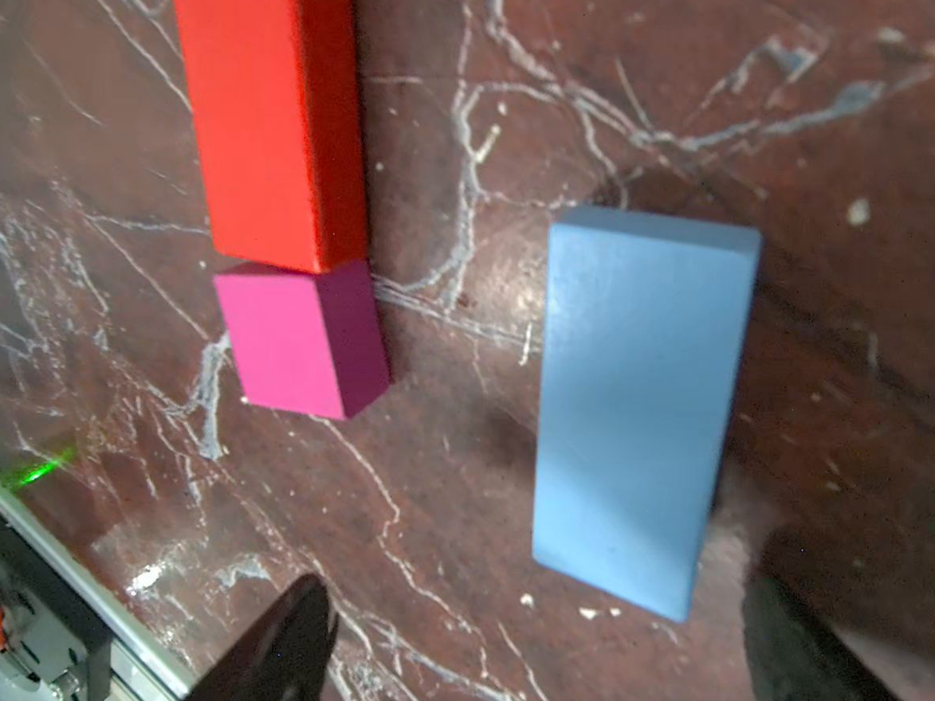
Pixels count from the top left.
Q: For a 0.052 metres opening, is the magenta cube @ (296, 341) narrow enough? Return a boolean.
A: True
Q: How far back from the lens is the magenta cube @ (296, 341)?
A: 0.11 metres.
